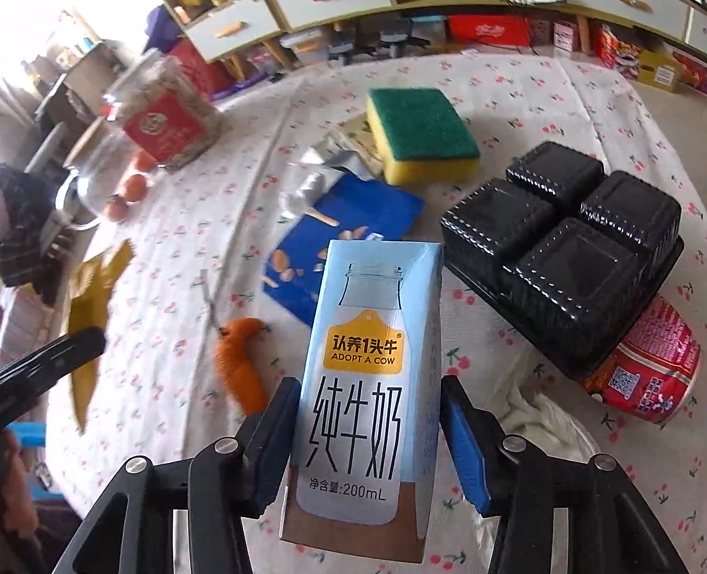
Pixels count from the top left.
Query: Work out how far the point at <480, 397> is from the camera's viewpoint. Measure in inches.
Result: 5.9 inches.
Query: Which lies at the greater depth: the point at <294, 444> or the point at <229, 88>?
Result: The point at <229, 88>.
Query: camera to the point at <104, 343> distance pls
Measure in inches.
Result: 6.0 inches.
